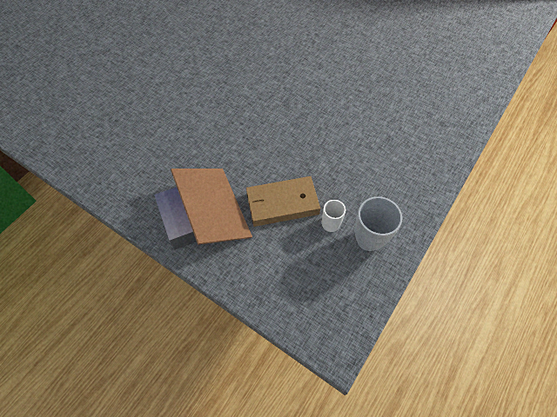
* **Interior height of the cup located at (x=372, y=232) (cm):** 8.7
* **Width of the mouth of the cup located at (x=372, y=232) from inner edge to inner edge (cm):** 6.1
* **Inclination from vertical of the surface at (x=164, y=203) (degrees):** 90
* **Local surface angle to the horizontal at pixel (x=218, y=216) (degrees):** 30
